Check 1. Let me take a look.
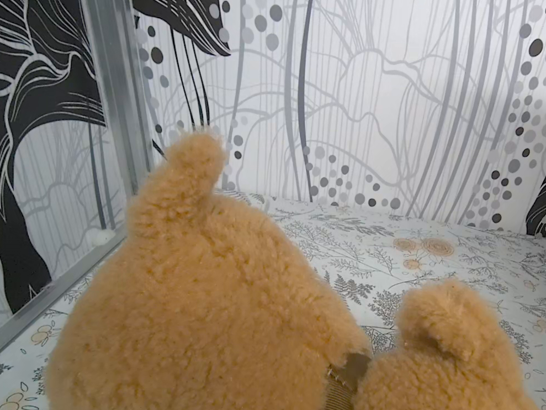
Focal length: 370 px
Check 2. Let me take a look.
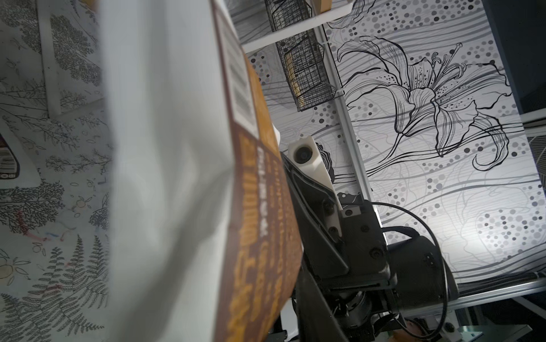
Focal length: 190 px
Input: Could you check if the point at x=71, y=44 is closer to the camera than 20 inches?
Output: yes
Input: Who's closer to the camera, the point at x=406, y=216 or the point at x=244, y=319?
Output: point at x=244, y=319
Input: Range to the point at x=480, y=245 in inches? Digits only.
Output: 23.5
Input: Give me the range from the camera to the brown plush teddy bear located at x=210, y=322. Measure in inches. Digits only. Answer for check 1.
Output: 5.9
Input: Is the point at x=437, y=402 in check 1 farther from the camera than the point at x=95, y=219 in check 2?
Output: no
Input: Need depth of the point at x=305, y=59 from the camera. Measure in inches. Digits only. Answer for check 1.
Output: 18.2
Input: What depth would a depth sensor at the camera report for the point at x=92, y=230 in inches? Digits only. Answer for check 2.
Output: 9.2
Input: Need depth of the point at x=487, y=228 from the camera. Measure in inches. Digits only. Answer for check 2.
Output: 23.4
